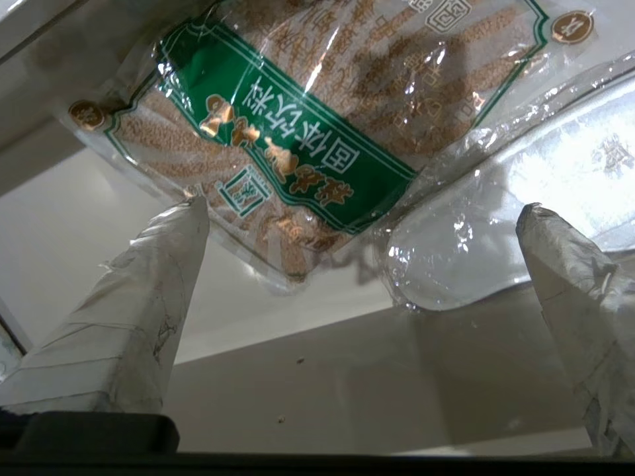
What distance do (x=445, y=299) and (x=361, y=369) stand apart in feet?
0.274

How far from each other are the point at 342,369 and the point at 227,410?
0.339ft

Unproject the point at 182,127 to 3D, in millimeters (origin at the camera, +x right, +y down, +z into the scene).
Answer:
(-87, -71, 275)

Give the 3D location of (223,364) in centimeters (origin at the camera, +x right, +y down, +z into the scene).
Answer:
(-9.0, 12.2, 41.0)

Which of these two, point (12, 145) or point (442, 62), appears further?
point (12, 145)

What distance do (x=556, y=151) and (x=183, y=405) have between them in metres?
0.356

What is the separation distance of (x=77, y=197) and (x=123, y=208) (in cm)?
4.5

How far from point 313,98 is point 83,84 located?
0.157m

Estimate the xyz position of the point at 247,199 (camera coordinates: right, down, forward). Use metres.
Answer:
(-0.048, -0.026, 0.293)

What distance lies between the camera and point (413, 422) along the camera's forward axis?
0.873 feet

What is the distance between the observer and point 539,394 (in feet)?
0.814

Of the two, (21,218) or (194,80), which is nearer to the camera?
(194,80)

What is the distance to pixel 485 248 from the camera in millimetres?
287

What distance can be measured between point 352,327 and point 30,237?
1.050 feet

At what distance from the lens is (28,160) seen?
37.3 centimetres

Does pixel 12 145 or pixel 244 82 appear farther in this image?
pixel 12 145

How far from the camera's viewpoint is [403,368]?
0.308 m

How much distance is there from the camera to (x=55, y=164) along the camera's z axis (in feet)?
1.206

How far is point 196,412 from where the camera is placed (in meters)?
0.364

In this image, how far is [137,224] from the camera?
1.239 ft

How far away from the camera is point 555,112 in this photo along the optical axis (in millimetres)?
249
